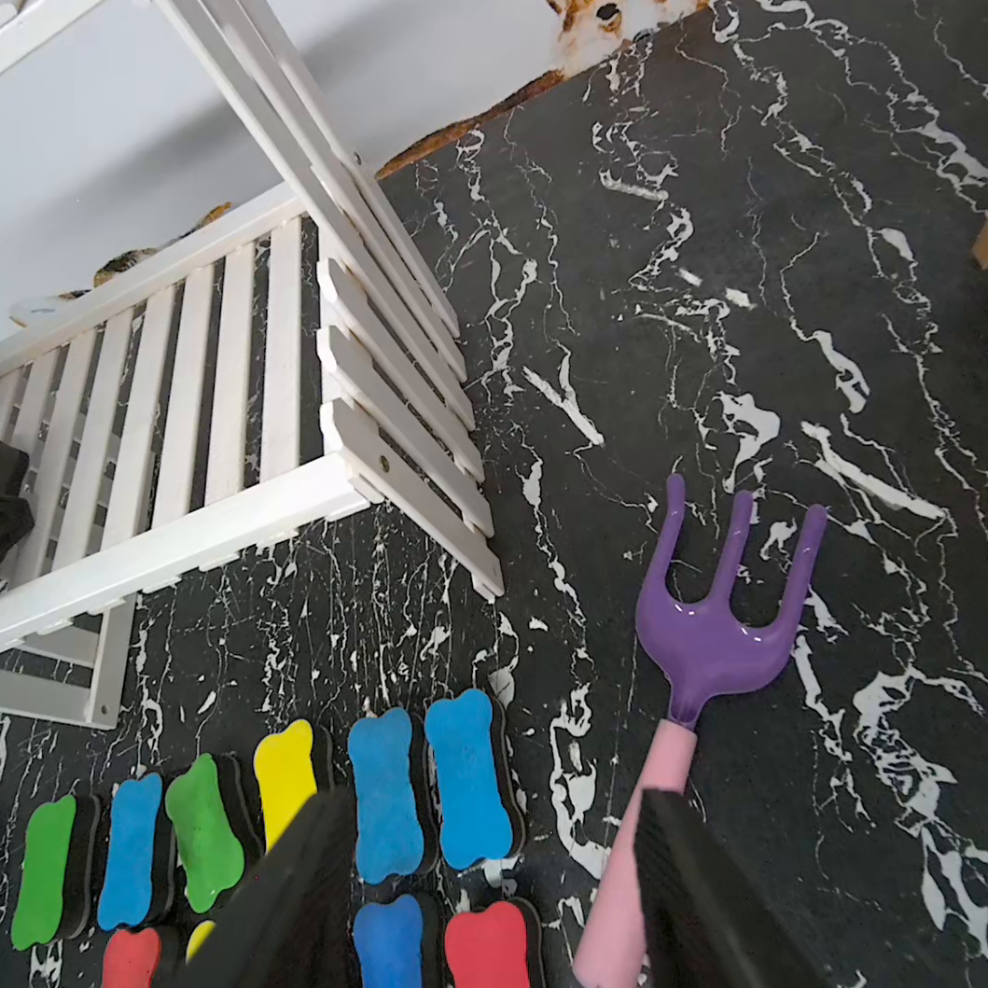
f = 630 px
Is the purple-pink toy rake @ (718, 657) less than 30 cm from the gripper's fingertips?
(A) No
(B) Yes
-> (B) Yes
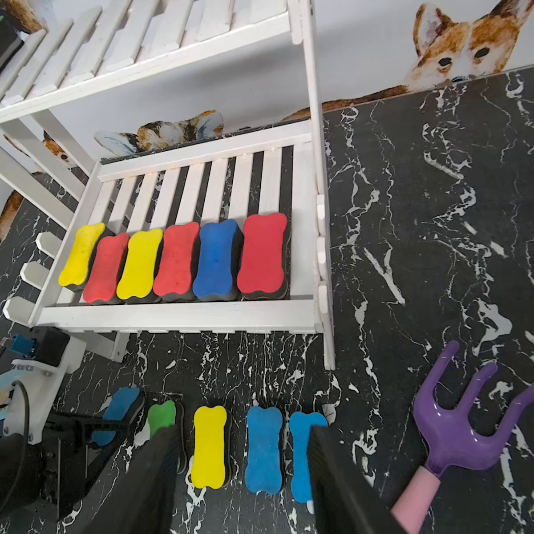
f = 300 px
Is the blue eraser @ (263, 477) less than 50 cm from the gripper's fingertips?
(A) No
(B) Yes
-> (B) Yes
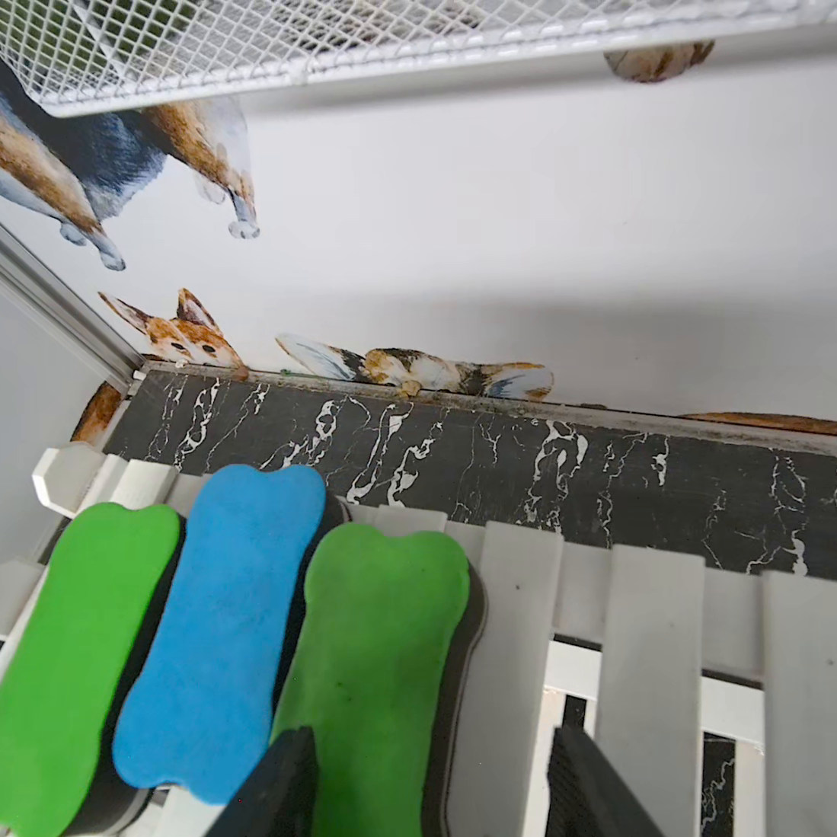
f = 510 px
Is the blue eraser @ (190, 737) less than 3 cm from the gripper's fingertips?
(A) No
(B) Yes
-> (A) No
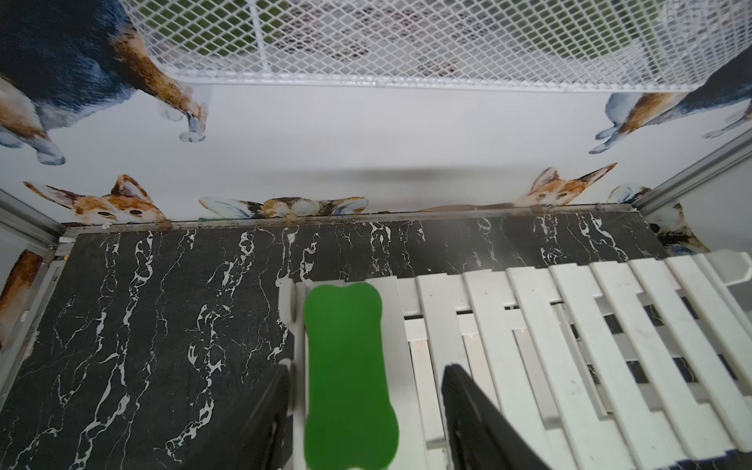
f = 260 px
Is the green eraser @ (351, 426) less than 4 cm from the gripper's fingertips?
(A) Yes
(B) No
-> (A) Yes
